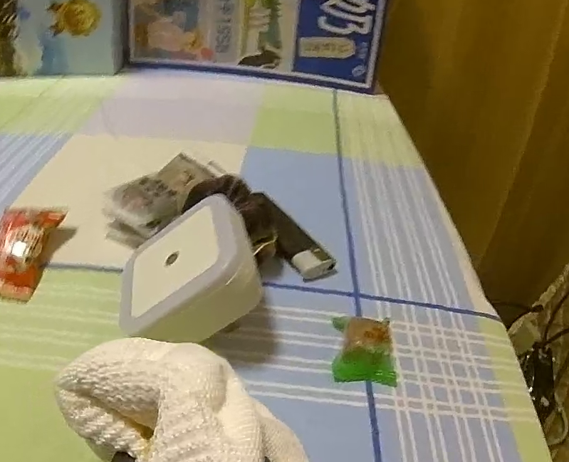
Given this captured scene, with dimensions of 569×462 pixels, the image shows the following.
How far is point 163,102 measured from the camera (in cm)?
50.2

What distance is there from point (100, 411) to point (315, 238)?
0.22 meters

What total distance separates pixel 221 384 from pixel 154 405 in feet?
0.06

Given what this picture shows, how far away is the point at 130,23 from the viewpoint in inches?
22.19

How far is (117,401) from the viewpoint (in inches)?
5.05

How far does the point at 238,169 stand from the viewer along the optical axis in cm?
40.1

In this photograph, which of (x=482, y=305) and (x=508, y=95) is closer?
(x=482, y=305)

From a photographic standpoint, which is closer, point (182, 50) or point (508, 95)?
point (182, 50)

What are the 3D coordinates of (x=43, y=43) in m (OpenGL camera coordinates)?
(-0.254, 0.222, -0.527)

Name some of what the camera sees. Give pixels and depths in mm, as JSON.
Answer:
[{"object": "white knitted cloth", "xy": [186, 418], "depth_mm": 116}, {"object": "lighter", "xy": [300, 248], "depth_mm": 312}, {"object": "green candy", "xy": [364, 351], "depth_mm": 245}]

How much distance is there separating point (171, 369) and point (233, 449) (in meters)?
0.03

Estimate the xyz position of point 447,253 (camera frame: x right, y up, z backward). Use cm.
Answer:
(11.0, -1.2, -34.9)

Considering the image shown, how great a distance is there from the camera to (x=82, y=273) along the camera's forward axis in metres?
0.28

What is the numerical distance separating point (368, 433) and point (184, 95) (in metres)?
0.40

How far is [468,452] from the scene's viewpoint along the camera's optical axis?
8.55 inches

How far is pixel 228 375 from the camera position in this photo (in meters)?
0.13

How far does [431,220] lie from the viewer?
0.38 m

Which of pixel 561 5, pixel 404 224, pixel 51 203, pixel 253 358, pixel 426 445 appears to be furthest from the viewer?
pixel 561 5
